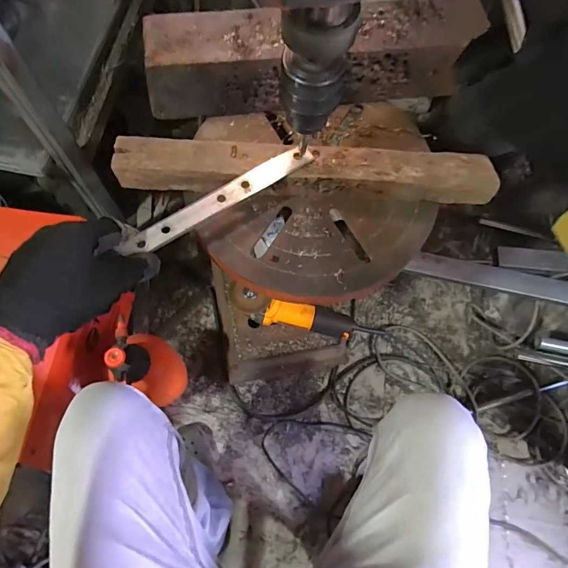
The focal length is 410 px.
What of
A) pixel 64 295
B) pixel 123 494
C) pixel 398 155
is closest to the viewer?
pixel 64 295

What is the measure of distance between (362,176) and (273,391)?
2.154 feet

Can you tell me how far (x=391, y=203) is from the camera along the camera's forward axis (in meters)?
0.508

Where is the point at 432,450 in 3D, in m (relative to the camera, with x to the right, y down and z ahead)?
(0.180, 0.202, 0.495)

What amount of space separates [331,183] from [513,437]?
0.862 metres

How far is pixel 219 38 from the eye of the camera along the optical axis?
472mm

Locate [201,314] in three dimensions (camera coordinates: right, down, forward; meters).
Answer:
(-0.218, 0.081, 1.066)

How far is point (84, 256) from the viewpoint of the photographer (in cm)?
35.5

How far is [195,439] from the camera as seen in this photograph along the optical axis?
0.912 metres

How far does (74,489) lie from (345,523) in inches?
12.51

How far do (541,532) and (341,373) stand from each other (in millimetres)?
576

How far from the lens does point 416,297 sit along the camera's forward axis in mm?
1115

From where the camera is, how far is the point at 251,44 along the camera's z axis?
475 mm

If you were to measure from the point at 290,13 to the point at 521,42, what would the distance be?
0.166m

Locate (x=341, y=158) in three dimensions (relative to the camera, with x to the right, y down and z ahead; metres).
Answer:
(0.065, -0.144, 0.475)

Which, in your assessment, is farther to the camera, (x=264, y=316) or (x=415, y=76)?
(x=264, y=316)

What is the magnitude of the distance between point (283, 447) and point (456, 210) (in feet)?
2.706

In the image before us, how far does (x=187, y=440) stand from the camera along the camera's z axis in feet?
2.974

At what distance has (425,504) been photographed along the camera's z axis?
462 mm

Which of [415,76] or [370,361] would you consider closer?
[415,76]

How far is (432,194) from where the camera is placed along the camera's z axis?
0.483 metres

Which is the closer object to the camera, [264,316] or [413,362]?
[264,316]

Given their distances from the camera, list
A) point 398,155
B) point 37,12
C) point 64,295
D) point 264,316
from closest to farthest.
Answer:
1. point 64,295
2. point 398,155
3. point 264,316
4. point 37,12
